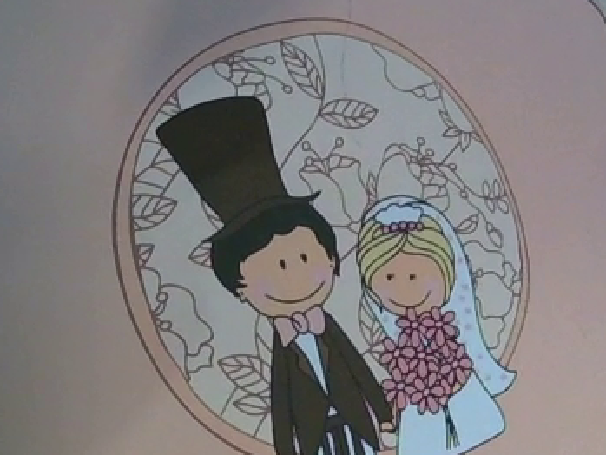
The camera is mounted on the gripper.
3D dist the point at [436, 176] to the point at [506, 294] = 0.039 m.
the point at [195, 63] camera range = 0.167 m.
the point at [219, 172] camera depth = 0.162 m.
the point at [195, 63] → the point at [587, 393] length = 0.144 m.
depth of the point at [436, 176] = 0.189 m.
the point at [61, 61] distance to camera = 0.153 m.
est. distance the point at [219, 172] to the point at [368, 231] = 0.042 m.
